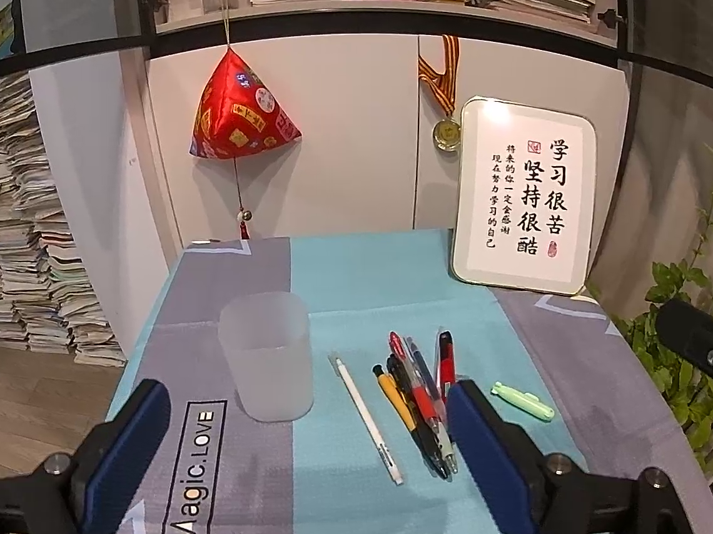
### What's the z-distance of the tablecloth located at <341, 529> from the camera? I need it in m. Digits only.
0.238

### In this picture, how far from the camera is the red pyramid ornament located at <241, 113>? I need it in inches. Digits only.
21.9

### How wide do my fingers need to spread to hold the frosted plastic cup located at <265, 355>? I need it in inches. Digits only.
2.6

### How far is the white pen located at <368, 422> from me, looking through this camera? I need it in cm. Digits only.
31.5

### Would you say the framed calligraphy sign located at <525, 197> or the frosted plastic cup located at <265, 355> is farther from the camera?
framed calligraphy sign

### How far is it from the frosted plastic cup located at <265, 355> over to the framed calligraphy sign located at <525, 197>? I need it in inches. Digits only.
14.9

